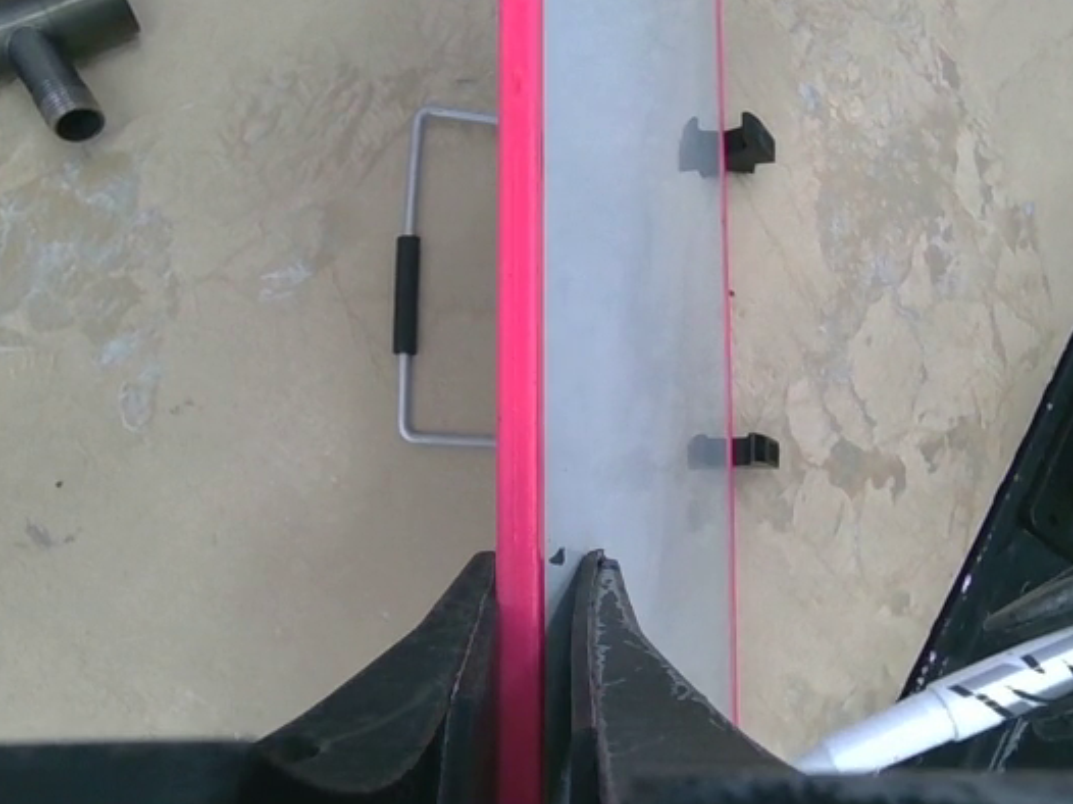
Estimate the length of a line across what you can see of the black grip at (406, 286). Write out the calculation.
True span ≈ 5.2 cm
Edge pixels: (406, 235), (406, 354)
Span in pixels = 354 - 235 = 119 px
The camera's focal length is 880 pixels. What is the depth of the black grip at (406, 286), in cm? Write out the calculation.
Depth = focal length × true span / span in pixels = 880 × 5.2 / 119 = 38.5 cm
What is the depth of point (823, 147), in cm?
46.2
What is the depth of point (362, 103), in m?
0.390
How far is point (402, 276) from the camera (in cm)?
38.3
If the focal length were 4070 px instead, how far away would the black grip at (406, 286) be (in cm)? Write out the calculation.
Depth = focal length × true span / span in pixels = 4070 × 5.2 / 119 = 177.8 cm
